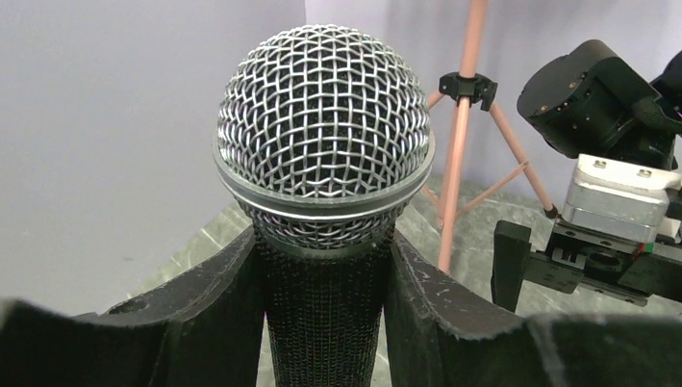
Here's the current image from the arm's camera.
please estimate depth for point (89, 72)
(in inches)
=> 18.4 inches
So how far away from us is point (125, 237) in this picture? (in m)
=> 0.571 metres
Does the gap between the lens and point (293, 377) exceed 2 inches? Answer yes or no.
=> Yes
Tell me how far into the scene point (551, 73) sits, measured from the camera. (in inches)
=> 11.5 inches
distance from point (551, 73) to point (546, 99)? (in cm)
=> 2.6 centimetres
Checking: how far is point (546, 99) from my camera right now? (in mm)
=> 281 millimetres
